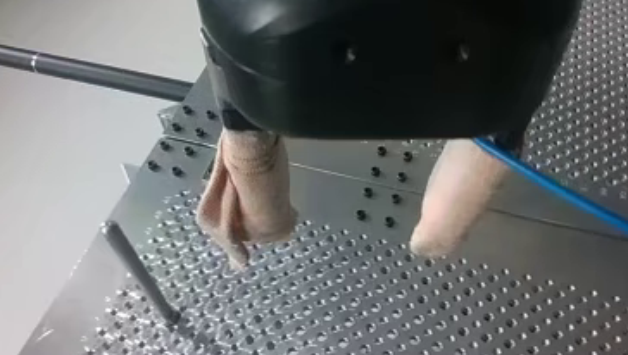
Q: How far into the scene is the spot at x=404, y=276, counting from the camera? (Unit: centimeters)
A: Approximately 50.4 centimeters.
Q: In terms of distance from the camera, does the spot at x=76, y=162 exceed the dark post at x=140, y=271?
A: Yes.
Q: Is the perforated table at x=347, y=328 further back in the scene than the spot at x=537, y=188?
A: No.
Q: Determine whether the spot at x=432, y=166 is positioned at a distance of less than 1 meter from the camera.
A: Yes.
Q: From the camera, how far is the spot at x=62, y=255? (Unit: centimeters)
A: Approximately 124.9 centimeters.
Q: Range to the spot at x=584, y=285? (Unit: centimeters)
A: Approximately 48.0 centimeters.
